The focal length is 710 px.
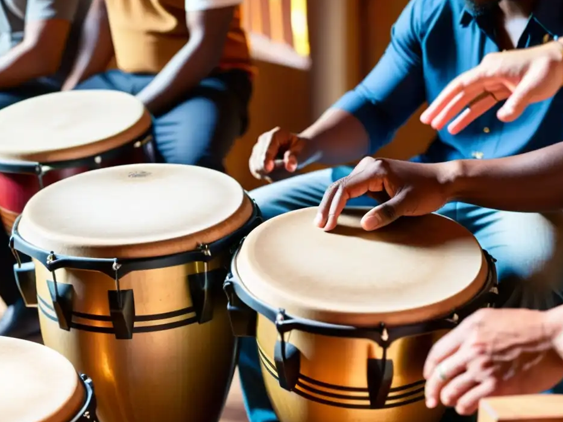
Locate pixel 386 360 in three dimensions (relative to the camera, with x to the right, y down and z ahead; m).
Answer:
(0.14, 0.20, 0.94)

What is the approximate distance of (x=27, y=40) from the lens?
2245 mm

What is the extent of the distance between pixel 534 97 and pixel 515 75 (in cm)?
5

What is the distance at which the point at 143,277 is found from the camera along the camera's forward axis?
1.11m

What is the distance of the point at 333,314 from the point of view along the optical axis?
3.05 ft

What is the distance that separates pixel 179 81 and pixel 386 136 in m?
0.65

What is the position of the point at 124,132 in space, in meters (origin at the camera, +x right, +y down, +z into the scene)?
(-0.34, -0.17, 1.53)

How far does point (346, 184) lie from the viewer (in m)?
1.16

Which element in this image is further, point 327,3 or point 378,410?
point 327,3

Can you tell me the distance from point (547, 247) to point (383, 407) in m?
0.44

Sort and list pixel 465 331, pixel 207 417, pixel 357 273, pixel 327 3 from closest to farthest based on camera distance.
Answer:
pixel 465 331, pixel 357 273, pixel 207 417, pixel 327 3

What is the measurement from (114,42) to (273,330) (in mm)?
1487

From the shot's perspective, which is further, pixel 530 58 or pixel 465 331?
pixel 530 58

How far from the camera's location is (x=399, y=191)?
1152 mm

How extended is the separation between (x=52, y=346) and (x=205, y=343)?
271 mm

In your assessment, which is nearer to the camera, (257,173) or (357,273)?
(357,273)

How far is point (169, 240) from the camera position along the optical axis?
110 centimetres

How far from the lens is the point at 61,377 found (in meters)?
0.90

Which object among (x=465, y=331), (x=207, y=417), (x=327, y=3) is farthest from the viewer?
(x=327, y=3)

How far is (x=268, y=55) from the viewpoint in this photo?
2.35m

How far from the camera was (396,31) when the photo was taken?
5.36ft

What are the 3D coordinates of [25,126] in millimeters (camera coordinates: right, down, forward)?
(-585, -192, 1614)

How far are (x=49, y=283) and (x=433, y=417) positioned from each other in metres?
0.64
